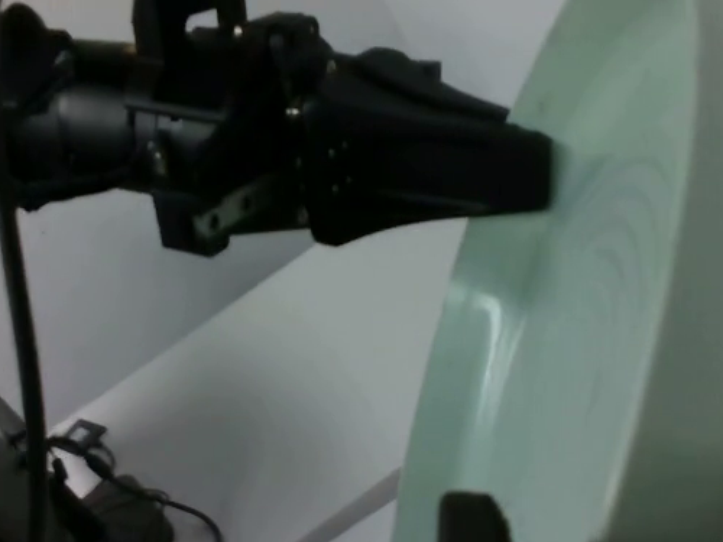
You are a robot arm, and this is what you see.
Depth estimate for the surface at 46,278, please. Round it. Tell me briefly. Answer: 1.01m.
How far into the scene is the surface at 437,165, counting from the camera? Round it. Tell me briefly. Answer: Around 0.25m.
distance camera the surface at 200,308
Round it. Tell me briefly. Answer: 1.08m, roughly.
